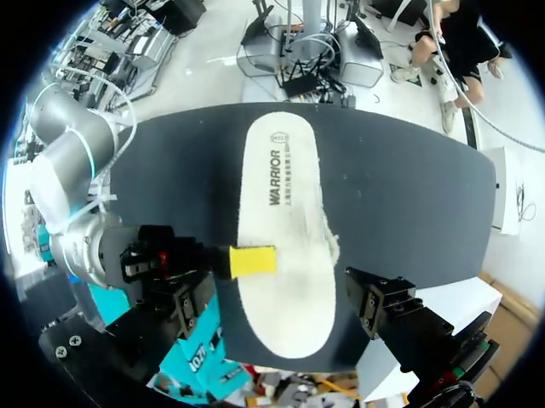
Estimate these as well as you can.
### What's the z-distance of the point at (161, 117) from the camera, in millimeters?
328

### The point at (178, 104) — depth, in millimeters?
1066

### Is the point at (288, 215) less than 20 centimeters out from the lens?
yep

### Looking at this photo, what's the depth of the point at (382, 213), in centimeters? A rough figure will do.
29

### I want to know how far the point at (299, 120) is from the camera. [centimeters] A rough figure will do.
16

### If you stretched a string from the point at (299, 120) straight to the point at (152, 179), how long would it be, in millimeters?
368

